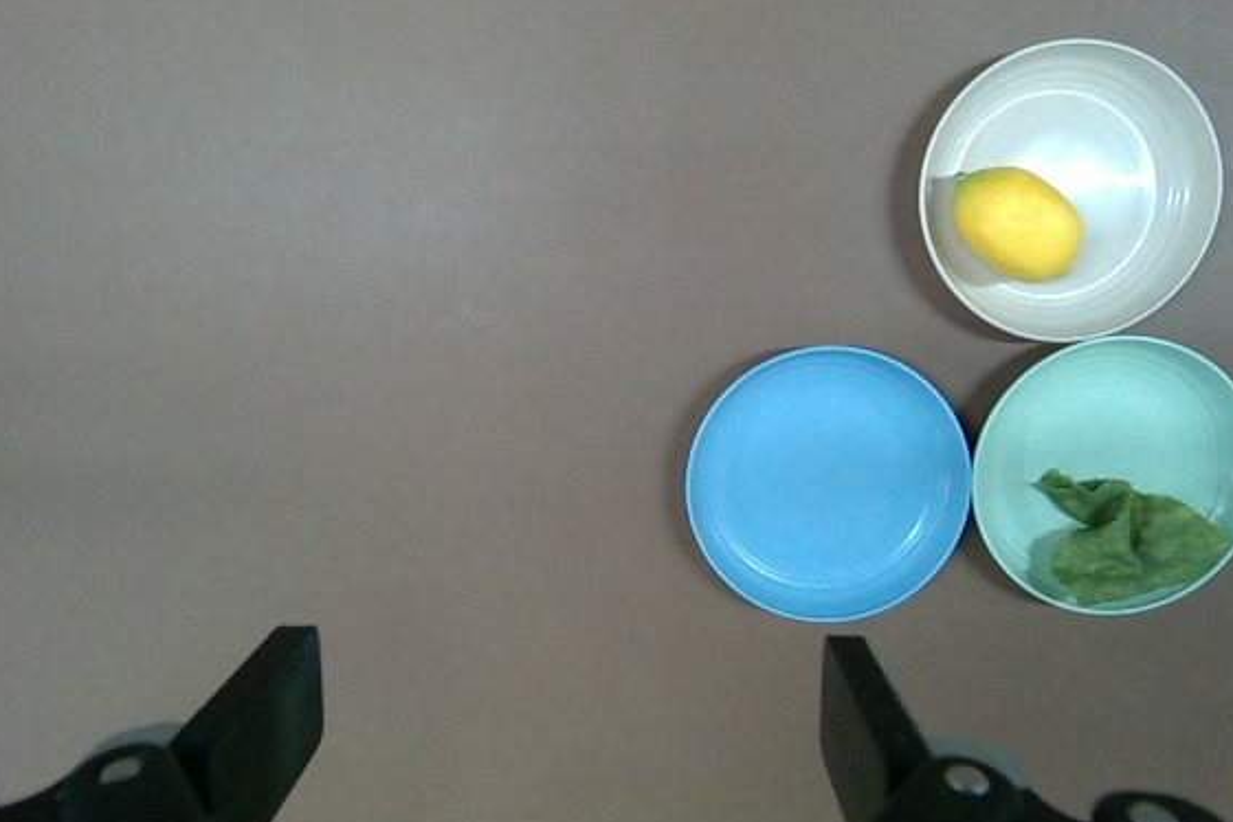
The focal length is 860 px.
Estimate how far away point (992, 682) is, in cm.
63.0
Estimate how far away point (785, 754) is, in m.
0.65
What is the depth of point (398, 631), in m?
0.65
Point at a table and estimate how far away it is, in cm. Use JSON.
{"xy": [570, 695], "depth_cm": 64.7}
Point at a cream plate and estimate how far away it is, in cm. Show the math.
Pixel: (1128, 124)
Edge pixels: (917, 191), (1223, 191)
Size in the image = 1223 − 917 = 306 px
Physical size ≈ 19.9 cm
Distance = focal length × physical size / size in the image = 860 × 19.9 / 306 = 55.9 cm
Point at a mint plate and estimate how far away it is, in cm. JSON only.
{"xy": [1128, 401], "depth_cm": 59.5}
